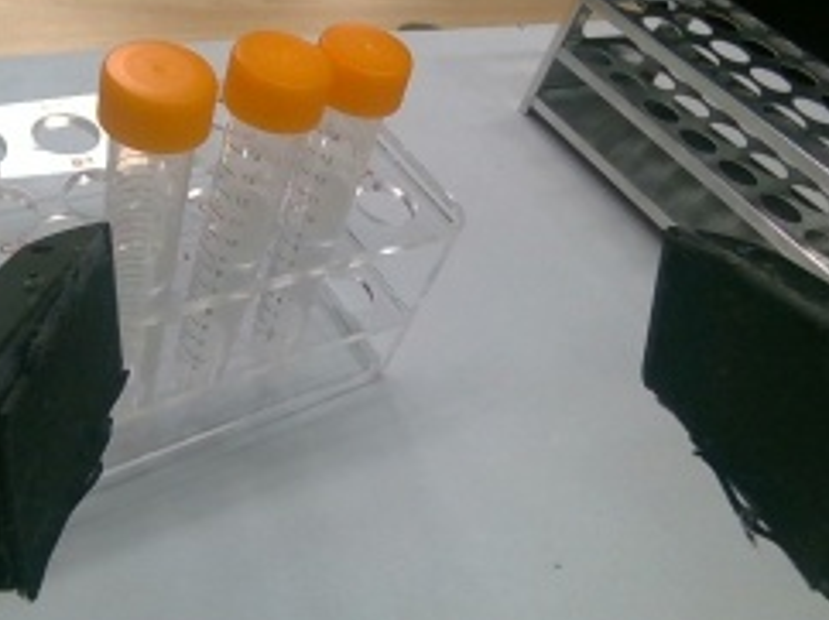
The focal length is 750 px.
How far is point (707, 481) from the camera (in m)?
0.26
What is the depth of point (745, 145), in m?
0.34
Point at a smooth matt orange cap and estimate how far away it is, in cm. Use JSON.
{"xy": [279, 77], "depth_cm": 14.2}
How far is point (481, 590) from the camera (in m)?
0.21
